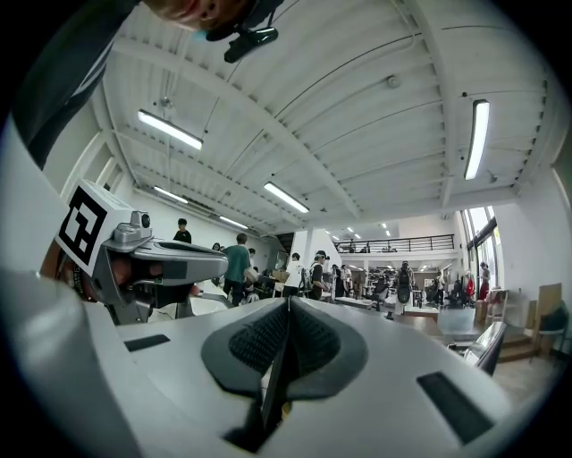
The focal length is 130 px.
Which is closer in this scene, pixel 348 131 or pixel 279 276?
pixel 348 131

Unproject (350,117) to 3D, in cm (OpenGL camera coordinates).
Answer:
(78.2, 139.4, -130.9)

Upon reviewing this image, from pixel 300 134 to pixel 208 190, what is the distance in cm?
355.0

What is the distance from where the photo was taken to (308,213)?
13.490 feet

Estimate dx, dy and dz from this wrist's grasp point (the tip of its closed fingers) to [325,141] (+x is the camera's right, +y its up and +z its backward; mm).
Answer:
(567, 1352, -1652)

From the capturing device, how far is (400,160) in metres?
1.617

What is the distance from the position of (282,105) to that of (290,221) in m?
3.299

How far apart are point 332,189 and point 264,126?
5.323ft

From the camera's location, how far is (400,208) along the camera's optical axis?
8.416ft

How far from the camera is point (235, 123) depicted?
1690 mm

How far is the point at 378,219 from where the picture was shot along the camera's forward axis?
2944mm

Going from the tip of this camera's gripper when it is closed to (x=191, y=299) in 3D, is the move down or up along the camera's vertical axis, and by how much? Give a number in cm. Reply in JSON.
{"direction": "down", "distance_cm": 55.4}

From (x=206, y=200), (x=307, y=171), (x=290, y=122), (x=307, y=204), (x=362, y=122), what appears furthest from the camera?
(x=206, y=200)

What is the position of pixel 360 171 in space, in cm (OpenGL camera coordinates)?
(127.9, 102.7, -211.0)

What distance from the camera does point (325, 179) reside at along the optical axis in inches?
89.19

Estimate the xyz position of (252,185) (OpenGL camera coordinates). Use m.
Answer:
(-0.904, 1.127, -3.312)

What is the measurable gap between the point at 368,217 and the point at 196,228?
5752 millimetres

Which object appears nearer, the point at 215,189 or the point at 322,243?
the point at 215,189

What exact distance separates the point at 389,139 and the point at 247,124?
6.753ft

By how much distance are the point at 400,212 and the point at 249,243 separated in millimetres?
4729

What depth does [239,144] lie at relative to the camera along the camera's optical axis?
2090 mm

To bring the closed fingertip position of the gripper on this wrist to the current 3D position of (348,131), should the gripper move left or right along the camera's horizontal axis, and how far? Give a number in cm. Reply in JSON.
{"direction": "right", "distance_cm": 81.6}

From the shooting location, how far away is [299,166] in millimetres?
2381

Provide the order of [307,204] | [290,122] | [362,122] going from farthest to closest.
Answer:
[307,204] → [290,122] → [362,122]

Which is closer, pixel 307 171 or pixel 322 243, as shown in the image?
pixel 307 171

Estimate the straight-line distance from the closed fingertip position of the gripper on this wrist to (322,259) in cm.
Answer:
261.8

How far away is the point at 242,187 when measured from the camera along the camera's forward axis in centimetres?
340.3
